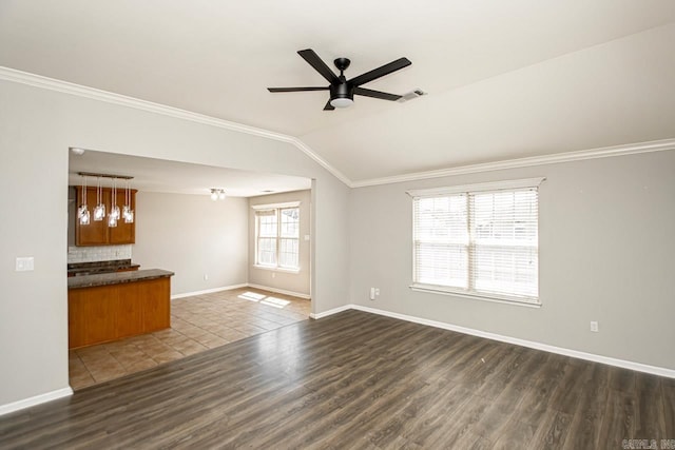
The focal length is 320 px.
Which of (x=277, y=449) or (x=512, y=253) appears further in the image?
(x=512, y=253)

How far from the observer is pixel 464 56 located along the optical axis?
2.70 metres

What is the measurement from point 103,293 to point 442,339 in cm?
473

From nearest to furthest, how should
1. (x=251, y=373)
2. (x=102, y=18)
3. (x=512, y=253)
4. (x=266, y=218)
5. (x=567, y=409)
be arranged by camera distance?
(x=102, y=18)
(x=567, y=409)
(x=251, y=373)
(x=512, y=253)
(x=266, y=218)

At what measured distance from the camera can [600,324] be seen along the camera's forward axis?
12.2 ft

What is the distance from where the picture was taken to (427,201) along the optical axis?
5.30 meters

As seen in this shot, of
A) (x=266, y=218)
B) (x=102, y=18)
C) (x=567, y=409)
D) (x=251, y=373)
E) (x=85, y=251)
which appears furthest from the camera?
(x=266, y=218)

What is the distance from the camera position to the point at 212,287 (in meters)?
7.88

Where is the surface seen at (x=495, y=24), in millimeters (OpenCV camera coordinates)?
(1114, -1416, 2268)

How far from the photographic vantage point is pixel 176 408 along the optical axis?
2805mm

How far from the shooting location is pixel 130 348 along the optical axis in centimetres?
420

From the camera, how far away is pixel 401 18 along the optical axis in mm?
2203

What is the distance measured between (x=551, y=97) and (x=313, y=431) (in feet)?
12.3

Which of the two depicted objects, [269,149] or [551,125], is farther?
[269,149]

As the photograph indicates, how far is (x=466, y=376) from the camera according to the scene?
3.38m

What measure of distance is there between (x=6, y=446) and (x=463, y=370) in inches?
156

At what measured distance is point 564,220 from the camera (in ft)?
13.0

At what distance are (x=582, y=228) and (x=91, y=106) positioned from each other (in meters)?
5.59

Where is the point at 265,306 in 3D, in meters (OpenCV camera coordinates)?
(-1.45, 1.63, 6.43)

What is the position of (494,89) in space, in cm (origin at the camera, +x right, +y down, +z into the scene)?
(159, -138, 325)

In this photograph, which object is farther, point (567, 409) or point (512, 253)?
point (512, 253)

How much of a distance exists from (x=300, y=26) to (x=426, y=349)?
3.82 metres

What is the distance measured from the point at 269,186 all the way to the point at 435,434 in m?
5.08
